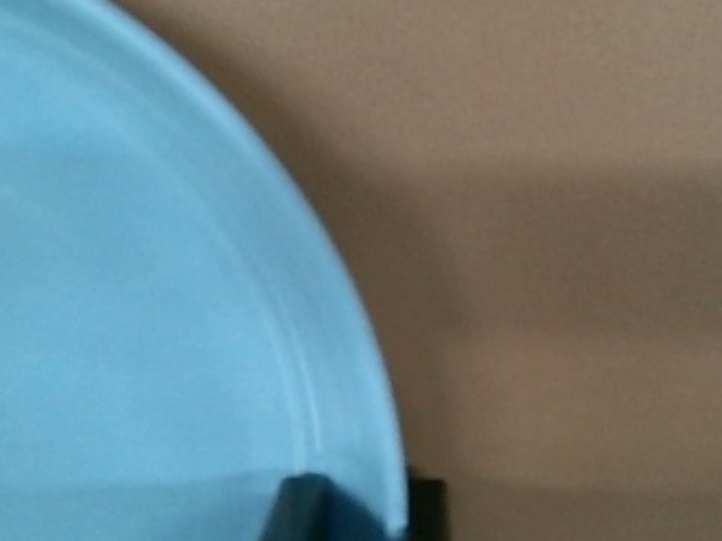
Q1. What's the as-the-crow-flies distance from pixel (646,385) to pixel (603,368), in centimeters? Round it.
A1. The distance is about 1 centimeter.

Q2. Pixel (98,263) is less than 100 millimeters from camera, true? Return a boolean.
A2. false

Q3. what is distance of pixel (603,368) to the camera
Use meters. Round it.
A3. Its depth is about 0.15 meters.

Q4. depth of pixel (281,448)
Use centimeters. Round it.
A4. Looks like 16 centimeters.

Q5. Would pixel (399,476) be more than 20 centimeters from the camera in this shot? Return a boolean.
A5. false

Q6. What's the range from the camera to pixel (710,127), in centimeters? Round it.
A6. The camera is 14 centimeters from pixel (710,127).

